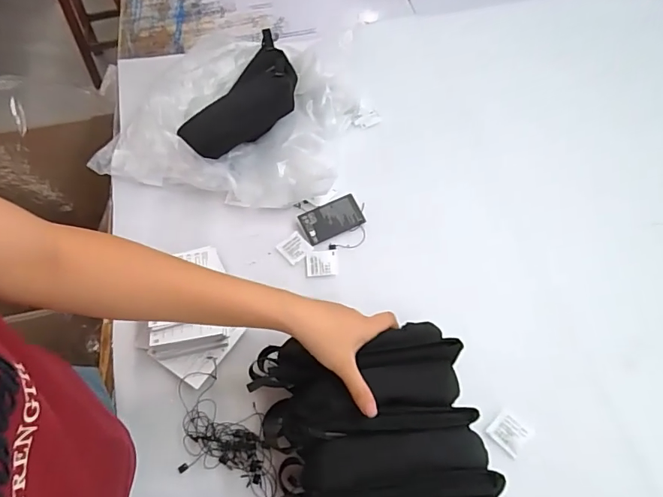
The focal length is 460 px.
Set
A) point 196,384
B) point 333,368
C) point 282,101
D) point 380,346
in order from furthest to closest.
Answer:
point 282,101 → point 196,384 → point 380,346 → point 333,368

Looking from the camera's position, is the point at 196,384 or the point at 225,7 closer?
the point at 196,384

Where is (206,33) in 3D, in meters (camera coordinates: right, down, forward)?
(-0.253, -0.433, 0.903)

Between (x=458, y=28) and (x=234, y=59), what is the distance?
44.6 cm

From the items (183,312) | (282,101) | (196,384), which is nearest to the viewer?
(183,312)

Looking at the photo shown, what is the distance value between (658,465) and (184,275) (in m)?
0.56

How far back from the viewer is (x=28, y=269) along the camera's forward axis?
31.6 cm

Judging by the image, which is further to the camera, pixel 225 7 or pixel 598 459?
pixel 225 7

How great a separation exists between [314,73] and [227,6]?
365 mm

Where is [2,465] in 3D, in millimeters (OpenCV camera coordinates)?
(-173, 114, 227)

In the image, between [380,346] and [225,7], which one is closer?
[380,346]

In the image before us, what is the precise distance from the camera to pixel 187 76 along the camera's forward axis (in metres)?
0.71

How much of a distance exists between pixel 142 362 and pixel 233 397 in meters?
0.13

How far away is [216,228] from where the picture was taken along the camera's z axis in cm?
67.1

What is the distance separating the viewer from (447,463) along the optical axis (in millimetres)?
449

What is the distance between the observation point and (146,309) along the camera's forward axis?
1.265ft

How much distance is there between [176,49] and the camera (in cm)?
88.9

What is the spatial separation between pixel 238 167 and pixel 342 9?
61.7 cm

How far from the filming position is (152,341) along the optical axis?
0.54 meters

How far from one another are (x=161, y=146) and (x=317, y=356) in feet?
1.49

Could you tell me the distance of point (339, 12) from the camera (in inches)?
42.51

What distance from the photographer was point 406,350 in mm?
493

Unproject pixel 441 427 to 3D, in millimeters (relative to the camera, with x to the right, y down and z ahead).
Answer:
(107, 177, 462)
